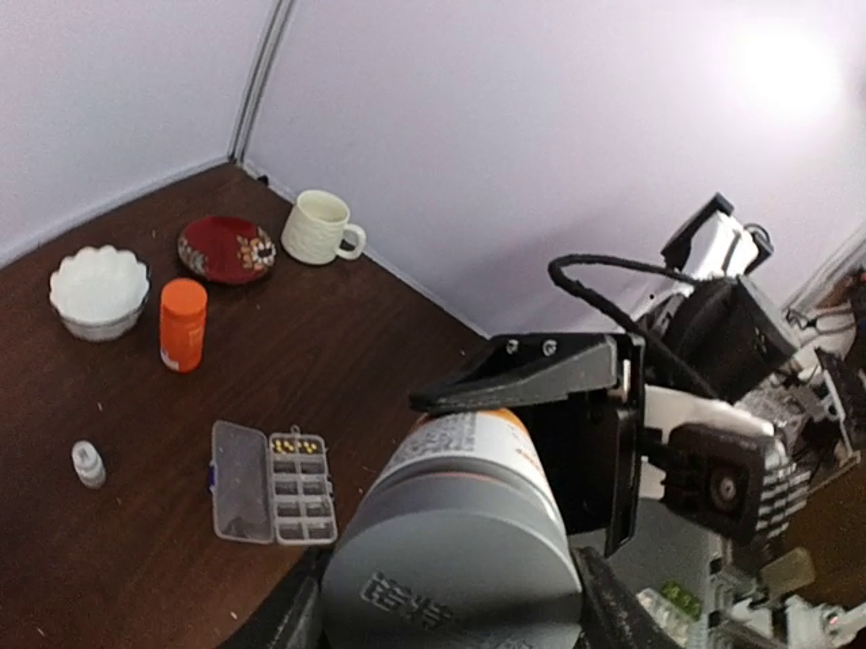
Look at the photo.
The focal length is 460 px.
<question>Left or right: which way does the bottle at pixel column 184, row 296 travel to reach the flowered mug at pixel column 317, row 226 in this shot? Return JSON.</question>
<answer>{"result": "right"}</answer>
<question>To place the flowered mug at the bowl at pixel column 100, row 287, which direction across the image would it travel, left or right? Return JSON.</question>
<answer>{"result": "left"}</answer>
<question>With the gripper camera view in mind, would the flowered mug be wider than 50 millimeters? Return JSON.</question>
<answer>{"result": true}</answer>
